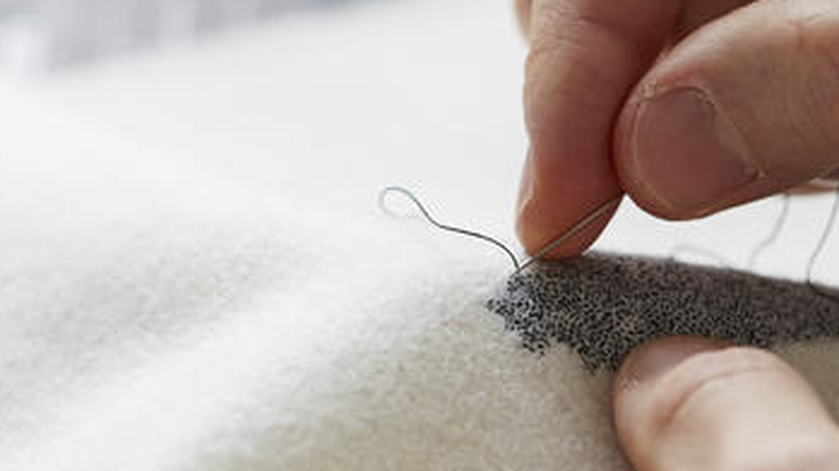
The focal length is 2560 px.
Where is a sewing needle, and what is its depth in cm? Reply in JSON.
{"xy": [568, 234], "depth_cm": 33.2}
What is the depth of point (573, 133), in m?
0.333
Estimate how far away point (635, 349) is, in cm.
32.0
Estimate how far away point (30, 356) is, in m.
0.339
